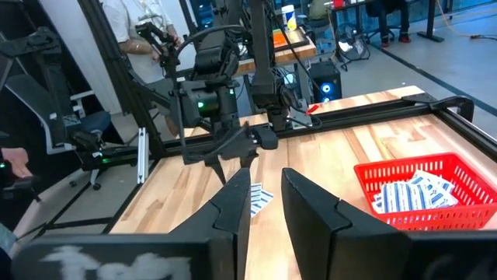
Operator: How far the fingers are from the red basket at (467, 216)? In centimeters, please.
Robot: 34.8 cm
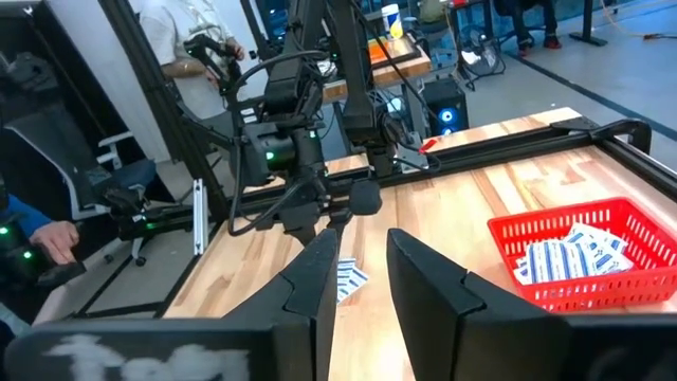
Operator: How far the fingers are from the red basket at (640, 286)? In centimeters, please.
Robot: 34.6 cm
